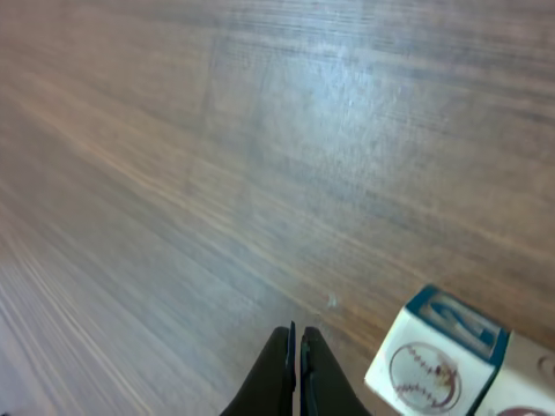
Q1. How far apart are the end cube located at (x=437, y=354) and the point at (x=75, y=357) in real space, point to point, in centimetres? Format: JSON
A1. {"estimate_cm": 31.1}

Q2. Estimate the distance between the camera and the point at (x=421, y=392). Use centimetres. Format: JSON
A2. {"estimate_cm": 10.7}

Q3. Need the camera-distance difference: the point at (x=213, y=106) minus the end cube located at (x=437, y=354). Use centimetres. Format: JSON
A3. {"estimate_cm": 8.8}

